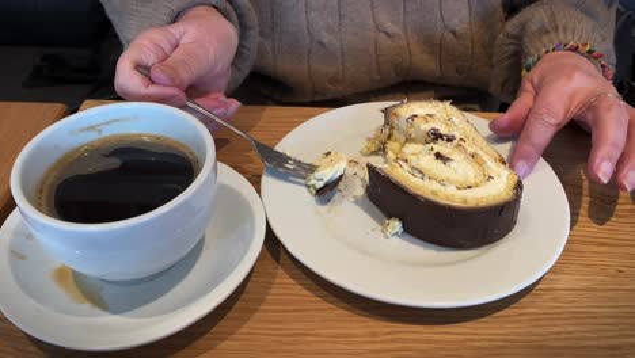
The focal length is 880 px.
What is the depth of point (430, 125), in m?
0.56
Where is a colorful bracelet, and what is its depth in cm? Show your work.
Location: (575, 49)
Edges: (528, 58), (603, 57)
Apparent size = √((603 - 528)² + (58 - 57)²) = 75 px
Physical size ≈ 5.3 cm
Depth = focal length × physical size / apparent size = 880 × 5.3 / 75 = 62.2 cm
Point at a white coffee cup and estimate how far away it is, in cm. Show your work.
Location: (133, 232)
Edges: (14, 197), (215, 191)
Apparent size = √((215 - 14)² + (197 - 191)²) = 201 px
Physical size ≈ 10.2 cm
Depth = focal length × physical size / apparent size = 880 × 10.2 / 201 = 44.7 cm
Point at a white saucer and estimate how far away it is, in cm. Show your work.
Location: (407, 256)
Edges: (261, 194), (554, 262)
Apparent size = √((554 - 261)² + (262 - 194)²) = 301 px
Physical size ≈ 17.2 cm
Depth = focal length × physical size / apparent size = 880 × 17.2 / 301 = 50.3 cm
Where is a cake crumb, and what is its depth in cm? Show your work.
Location: (326, 171)
Edges: (308, 190), (342, 155)
Apparent size = √((342 - 308)² + (190 - 155)²) = 49 px
Physical size ≈ 3.0 cm
Depth = focal length × physical size / apparent size = 880 × 3.0 / 49 = 53.9 cm
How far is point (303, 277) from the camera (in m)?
0.50
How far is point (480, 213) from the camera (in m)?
0.50
